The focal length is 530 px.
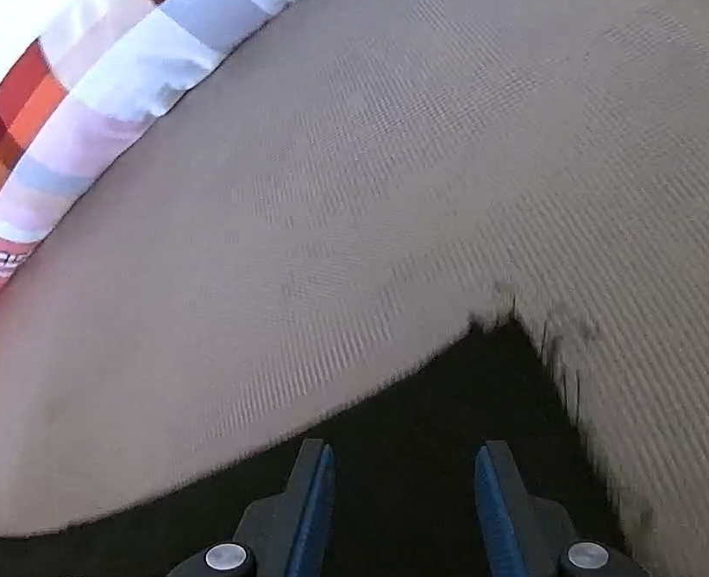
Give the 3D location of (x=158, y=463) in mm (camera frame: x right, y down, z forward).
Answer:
(-105, 90, 255)

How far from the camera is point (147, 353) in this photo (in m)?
0.30

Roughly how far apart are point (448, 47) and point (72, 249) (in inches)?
14.89

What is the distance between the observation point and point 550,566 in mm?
72

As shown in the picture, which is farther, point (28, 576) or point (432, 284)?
point (28, 576)

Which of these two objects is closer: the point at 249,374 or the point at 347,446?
the point at 347,446

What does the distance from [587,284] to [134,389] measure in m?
0.25

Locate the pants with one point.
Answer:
(448, 407)

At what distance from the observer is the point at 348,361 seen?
214 mm

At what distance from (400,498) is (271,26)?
39.2 cm

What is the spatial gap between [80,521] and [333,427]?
0.20 meters

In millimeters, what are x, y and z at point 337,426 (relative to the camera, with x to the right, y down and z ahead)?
(-7, 53, 201)

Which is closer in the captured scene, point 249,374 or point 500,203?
point 500,203

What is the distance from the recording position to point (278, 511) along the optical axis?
0.09m

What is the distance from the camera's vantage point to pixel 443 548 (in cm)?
15.4

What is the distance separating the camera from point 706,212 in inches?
6.09

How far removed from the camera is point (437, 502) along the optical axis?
16.4 cm

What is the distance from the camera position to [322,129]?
0.977ft
